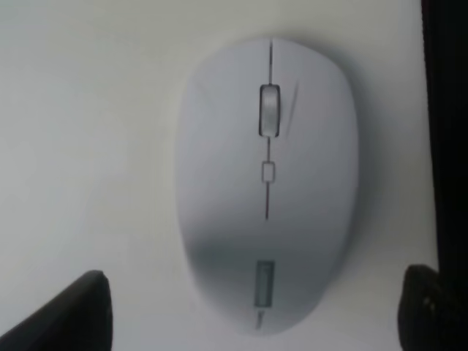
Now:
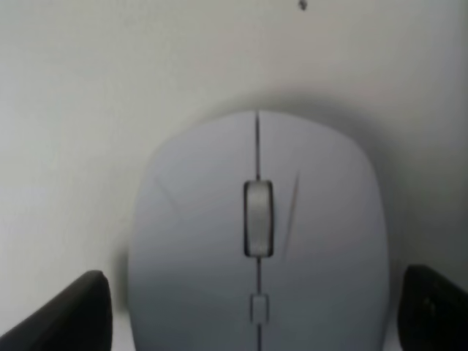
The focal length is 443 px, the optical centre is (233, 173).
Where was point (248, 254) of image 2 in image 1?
[262, 134]
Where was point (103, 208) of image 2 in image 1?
[147, 117]
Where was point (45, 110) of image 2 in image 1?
[111, 37]
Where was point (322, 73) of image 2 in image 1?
[319, 19]
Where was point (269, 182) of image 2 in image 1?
[277, 86]
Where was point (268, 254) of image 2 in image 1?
[275, 136]
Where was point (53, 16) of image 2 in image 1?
out of view
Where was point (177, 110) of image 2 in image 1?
[210, 41]
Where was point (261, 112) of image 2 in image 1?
[274, 39]
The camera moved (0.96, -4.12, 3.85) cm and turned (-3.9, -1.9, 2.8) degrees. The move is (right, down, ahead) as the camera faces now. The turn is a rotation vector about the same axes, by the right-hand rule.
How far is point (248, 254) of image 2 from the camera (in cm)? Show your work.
In image 1: (262, 134)
Lens distortion: small
Corrected for the turn = (262, 134) rotated by (3.9, 1.9, -2.8) degrees = (274, 101)
Shift in y = 101 - 254 = -153 px
Pixels from centre = 101 - 173 = -72 px
Depth = (focal length * move down - pixels from centre * move ahead) / shift = (443 * (-4.12) - (-72) * 3.85) / (-153) = (-1825.16 - (-277.2)) / (-153) = -1547.96 / (-153) = 10.1 cm
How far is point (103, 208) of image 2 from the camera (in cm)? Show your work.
In image 1: (147, 117)
Lens distortion: small
Corrected for the turn = (147, 117) rotated by (3.9, 1.9, -2.8) degrees = (158, 90)
Shift in y = 90 - 208 = -118 px
Pixels from centre = 90 - 173 = -83 px
Depth = (focal length * move down - pixels from centre * move ahead) / shift = (443 * (-4.12) - (-83) * 3.85) / (-118) = (-1825.16 - (-319.55)) / (-118) = -1505.61 / (-118) = 12.8 cm
